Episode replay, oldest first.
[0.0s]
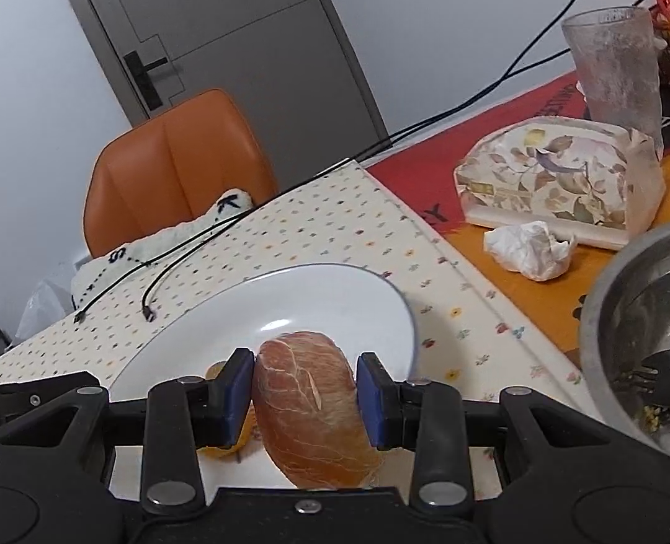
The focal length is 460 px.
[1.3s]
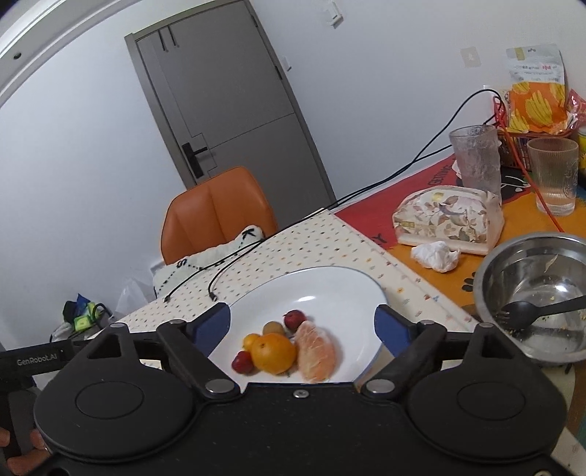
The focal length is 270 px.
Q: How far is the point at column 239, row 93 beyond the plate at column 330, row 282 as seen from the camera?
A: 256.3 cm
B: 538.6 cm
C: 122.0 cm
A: C
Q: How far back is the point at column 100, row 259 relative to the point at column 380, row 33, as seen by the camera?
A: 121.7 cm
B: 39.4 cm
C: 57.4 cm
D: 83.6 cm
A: D
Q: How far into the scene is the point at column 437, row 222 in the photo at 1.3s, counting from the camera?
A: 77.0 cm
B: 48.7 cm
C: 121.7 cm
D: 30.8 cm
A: D
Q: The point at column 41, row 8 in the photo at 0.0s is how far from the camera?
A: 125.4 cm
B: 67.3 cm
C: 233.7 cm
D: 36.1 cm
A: A
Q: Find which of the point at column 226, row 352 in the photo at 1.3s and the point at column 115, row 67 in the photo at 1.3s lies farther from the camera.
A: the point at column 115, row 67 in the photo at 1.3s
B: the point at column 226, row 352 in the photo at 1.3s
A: A
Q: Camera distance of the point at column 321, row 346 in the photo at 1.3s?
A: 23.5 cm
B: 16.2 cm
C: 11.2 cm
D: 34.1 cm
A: A
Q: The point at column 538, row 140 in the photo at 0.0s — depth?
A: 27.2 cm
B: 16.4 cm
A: A
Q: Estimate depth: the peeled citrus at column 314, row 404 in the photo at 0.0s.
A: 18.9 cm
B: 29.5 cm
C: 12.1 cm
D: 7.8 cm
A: C
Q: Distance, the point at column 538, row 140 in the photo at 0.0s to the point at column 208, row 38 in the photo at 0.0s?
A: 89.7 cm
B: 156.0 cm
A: B
